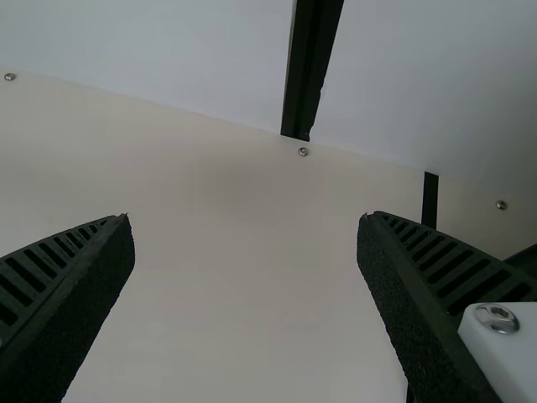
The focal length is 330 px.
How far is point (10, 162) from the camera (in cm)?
40.7
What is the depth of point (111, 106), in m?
0.454
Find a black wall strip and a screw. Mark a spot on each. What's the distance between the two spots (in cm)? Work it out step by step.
Black wall strip: at (312, 66), depth ≈ 33.9 cm
Screw: at (304, 151), depth ≈ 43.3 cm
Gap in the image plane ≈ 7.4 cm
Depth gap = 43.3 - 33.9 = 9.4 cm
Distance = √(gap in the image plane² + depth gap²) = √(7.4² + 9.4²) = 12.0 cm
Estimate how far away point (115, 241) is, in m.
0.100
